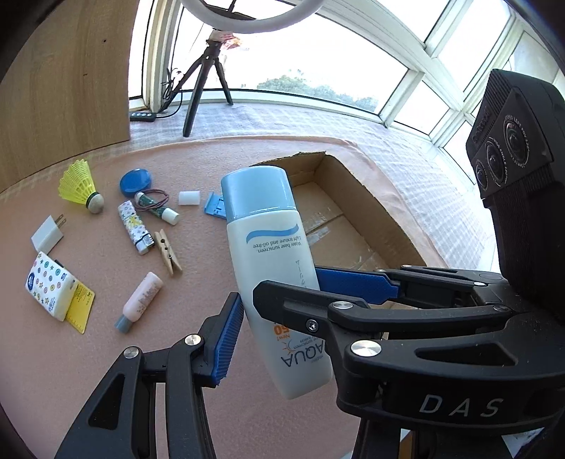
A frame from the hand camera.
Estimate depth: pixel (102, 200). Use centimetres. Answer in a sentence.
Pixel (102, 200) has a depth from the camera of 21 centimetres.
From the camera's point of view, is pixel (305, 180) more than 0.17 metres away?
yes
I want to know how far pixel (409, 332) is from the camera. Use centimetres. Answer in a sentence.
From where the picture was taken, pixel (409, 332) is about 5 centimetres away.
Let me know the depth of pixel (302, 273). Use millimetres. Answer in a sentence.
The camera sees pixel (302, 273) at a depth of 116 millimetres.
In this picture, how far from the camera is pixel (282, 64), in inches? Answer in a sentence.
The z-distance from the camera to pixel (282, 64) is 18 inches.
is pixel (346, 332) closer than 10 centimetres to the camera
yes
